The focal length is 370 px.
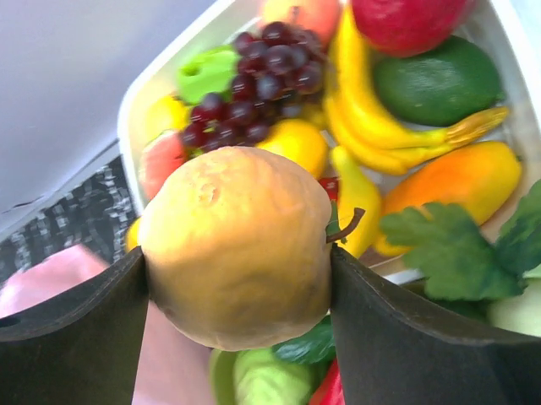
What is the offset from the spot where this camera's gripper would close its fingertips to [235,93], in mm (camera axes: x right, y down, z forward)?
(-15, -104, 131)

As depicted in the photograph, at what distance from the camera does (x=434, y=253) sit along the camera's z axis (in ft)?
0.762

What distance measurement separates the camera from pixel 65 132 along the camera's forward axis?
1.564 ft

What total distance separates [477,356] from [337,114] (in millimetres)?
264

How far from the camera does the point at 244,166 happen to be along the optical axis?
0.121 meters

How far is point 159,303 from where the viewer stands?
12.3 cm

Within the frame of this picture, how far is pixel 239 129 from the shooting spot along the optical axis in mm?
287

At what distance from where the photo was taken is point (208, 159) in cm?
12.5

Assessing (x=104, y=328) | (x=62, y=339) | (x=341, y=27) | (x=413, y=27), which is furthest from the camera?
(x=341, y=27)

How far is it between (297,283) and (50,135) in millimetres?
478

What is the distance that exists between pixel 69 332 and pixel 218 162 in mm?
68

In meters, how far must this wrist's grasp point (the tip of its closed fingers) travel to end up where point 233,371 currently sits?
0.258

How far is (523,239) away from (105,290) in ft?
0.755

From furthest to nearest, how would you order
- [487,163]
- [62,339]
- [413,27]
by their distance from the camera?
[487,163], [413,27], [62,339]

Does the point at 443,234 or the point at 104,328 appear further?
the point at 443,234

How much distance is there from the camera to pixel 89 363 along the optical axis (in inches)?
3.27

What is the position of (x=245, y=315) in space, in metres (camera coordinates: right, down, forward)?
(-0.008, 0.036, 0.114)

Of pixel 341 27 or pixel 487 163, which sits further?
pixel 341 27

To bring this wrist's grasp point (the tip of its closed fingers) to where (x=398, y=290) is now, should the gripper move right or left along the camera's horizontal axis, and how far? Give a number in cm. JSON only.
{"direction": "right", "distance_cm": 4.6}

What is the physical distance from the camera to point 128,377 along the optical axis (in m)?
0.110

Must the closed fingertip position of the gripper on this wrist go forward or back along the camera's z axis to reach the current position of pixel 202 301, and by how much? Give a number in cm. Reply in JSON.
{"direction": "back", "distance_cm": 3.6}

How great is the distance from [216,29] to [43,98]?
0.703ft

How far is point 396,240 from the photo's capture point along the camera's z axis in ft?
0.805

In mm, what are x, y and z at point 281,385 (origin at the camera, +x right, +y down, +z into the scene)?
(9, 158, 315)

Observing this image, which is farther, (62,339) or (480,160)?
(480,160)

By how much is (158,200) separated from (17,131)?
0.422m

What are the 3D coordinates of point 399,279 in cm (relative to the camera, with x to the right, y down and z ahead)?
(9.2, 5.6, 26.9)
